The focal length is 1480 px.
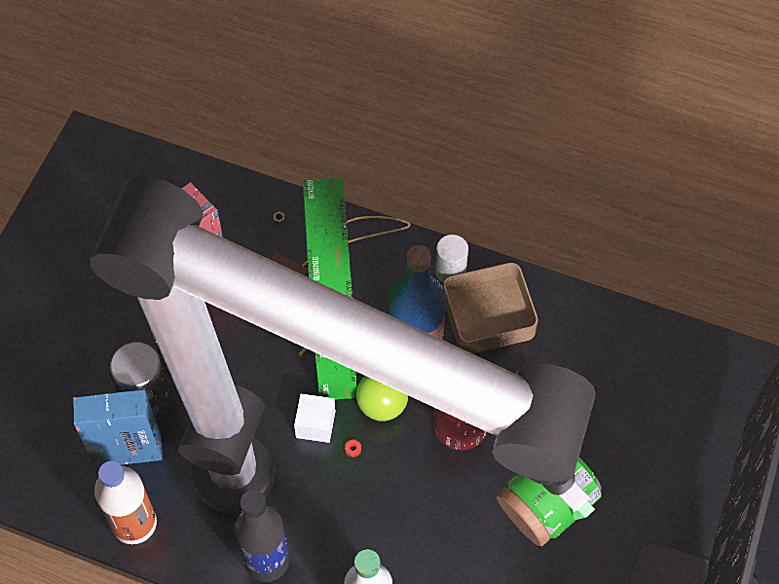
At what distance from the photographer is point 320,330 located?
1.46 metres

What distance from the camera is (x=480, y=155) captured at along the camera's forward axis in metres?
3.25

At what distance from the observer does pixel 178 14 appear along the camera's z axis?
343.2 centimetres

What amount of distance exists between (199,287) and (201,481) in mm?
608

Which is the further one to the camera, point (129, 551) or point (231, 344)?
point (231, 344)

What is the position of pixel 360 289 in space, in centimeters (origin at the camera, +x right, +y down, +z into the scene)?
(-4.2, -0.4, 217.6)

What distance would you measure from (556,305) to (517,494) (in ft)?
1.68

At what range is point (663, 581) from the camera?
196.2 centimetres

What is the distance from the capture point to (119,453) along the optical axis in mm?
2010

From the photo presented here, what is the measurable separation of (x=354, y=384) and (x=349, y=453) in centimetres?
9.4

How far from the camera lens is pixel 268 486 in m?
2.00

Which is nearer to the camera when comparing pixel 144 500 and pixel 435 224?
pixel 144 500

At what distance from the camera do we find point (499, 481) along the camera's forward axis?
6.685ft

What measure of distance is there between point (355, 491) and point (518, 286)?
1.290 feet

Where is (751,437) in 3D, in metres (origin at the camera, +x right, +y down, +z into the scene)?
(0.442, 0.178, 1.813)

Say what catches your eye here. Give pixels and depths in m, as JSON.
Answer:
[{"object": "cylinder", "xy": [451, 257], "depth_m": 2.119}, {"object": "bottle", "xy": [125, 503], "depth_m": 1.873}]

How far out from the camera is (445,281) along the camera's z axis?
7.008 ft

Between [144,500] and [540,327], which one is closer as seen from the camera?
[144,500]
